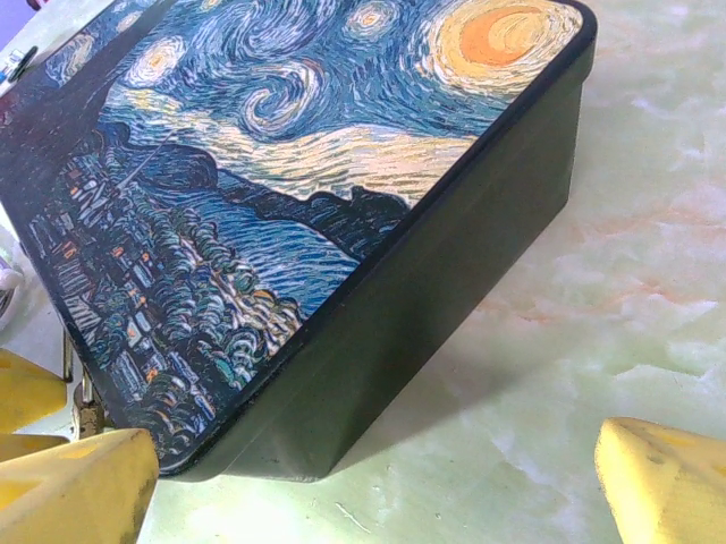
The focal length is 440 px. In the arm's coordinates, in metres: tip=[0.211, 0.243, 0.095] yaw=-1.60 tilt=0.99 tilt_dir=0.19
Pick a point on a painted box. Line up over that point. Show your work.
Painted box: at (266, 198)
Where the gripper would land: (448, 478)
Error right in the image ≈ -0.028 m
Error up in the image ≈ 0.068 m
Image right, in the arm's axes = (cos(yaw), sin(yaw)) = (cos(-1.60), sin(-1.60)) = (-0.029, -1.000)
Image up, in the arm's axes = (-sin(yaw), cos(yaw)) = (1.000, -0.029)
Move = error right * image right + error up * image up = -0.028 * (-0.029, -1.000) + 0.068 * (1.000, -0.029) = (0.069, 0.026) m
Target = tip + move = (0.211, 0.243) + (0.069, 0.026) = (0.280, 0.269) m
Length of the move = sqrt(0.069^2 + 0.026^2) = 0.074 m
Lined up already (within 0.02 m)? 0.074 >= 0.02, so no
